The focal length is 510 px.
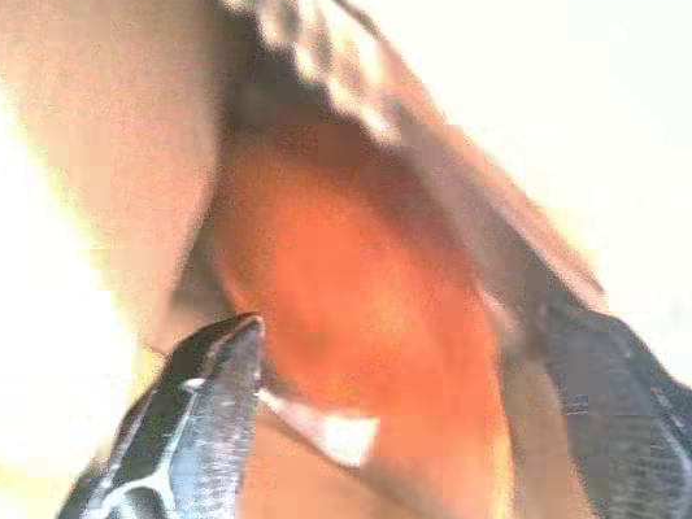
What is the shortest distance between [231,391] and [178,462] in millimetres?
18

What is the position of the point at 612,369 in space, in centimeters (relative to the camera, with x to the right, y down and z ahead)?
(4.1, 1.7, 7.8)

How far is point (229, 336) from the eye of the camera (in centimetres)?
8.4

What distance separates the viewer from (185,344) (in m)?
0.083

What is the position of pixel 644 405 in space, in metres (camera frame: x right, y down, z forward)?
(0.042, 0.020, 0.070)

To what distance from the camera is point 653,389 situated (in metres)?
0.070

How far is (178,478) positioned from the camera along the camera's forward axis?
0.220 feet

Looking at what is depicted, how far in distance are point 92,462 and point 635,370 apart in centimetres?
7.4

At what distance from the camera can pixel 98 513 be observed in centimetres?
5.9

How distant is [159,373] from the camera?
0.248 ft

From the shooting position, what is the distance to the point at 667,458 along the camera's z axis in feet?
0.213

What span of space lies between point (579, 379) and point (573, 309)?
0.013 metres

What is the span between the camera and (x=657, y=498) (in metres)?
0.067

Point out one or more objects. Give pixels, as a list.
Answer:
- rounded orange-brown plush toy [360,270]

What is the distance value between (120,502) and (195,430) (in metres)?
0.013
